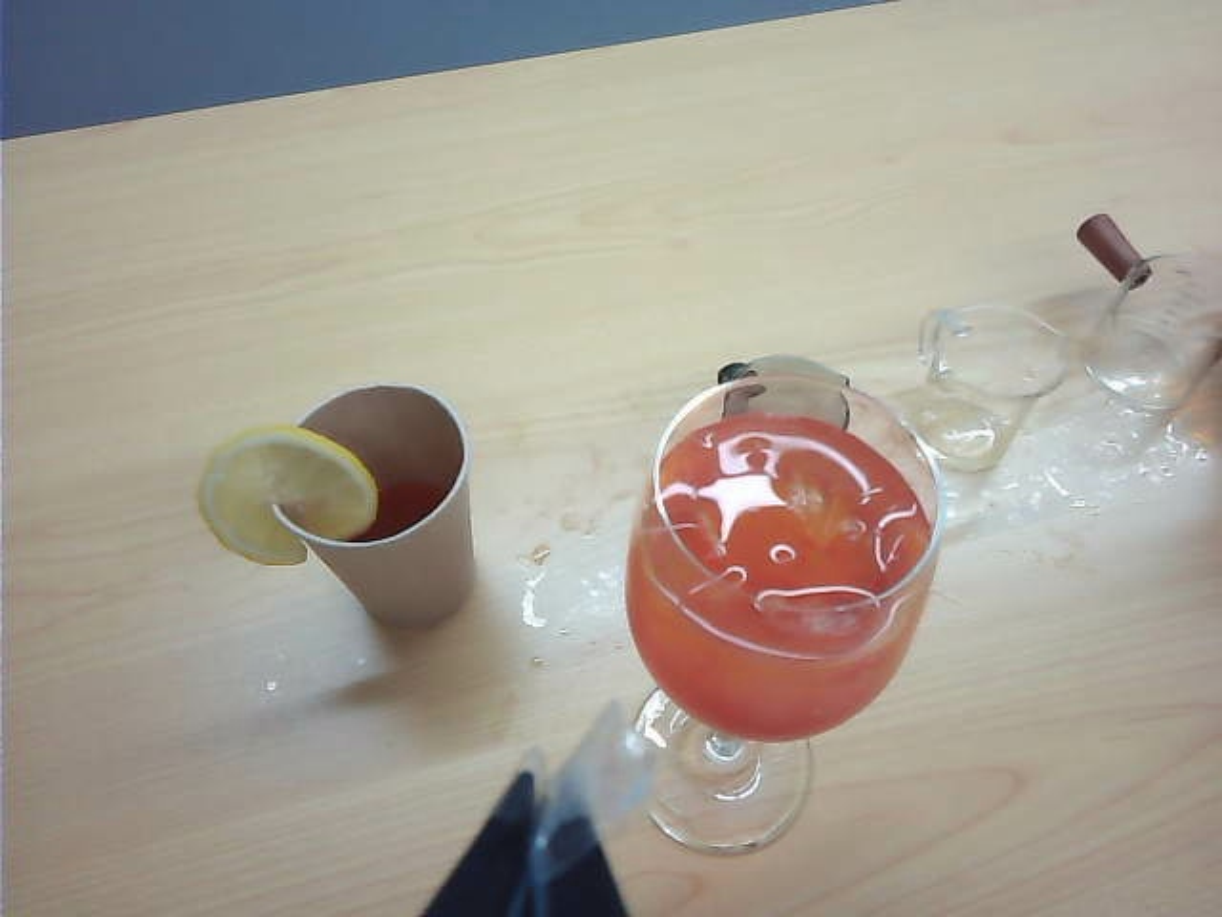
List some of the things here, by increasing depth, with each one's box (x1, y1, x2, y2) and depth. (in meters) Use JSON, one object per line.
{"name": "wine glass", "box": [626, 369, 943, 852], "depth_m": 0.204}
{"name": "lemon slice", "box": [197, 426, 378, 565], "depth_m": 0.324}
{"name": "paper cup", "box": [277, 386, 474, 627], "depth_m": 0.343}
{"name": "small glass pitcher", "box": [903, 304, 1071, 472], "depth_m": 0.480}

